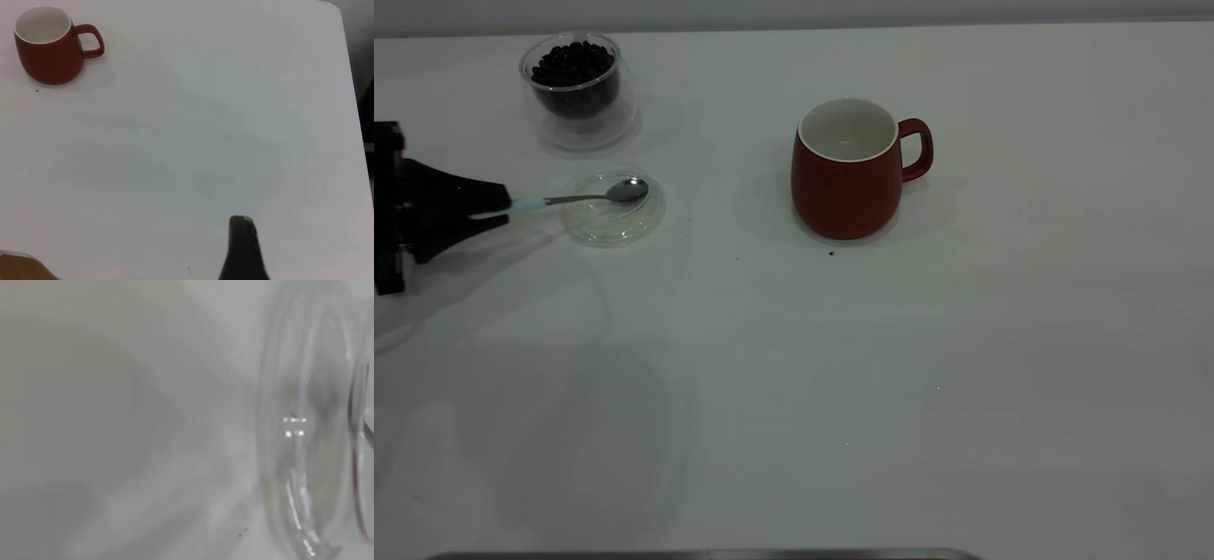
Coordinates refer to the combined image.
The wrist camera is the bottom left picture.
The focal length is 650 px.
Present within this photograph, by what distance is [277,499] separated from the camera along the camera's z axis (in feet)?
0.60

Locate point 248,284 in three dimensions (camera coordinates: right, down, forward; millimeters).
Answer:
(15, -32, 158)

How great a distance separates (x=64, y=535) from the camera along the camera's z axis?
0.10m

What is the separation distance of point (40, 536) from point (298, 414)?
0.11 meters

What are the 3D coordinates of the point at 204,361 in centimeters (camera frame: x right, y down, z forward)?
(0.4, -1.2, 13.9)

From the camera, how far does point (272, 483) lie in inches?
7.01

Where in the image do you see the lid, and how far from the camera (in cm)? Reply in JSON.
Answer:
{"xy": [297, 501], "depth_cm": 19.9}

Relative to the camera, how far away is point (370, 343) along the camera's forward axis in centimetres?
27.5

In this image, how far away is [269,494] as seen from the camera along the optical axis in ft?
0.58

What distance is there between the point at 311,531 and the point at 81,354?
0.435 feet

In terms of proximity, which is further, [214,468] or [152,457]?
[214,468]

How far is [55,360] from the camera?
9.7 cm

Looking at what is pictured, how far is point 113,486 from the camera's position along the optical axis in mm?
111

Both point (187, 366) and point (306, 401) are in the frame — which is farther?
point (306, 401)

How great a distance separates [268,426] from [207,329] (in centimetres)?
4.3

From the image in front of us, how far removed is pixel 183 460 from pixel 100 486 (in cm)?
2.8

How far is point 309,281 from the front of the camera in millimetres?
199

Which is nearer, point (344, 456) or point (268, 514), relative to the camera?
point (268, 514)
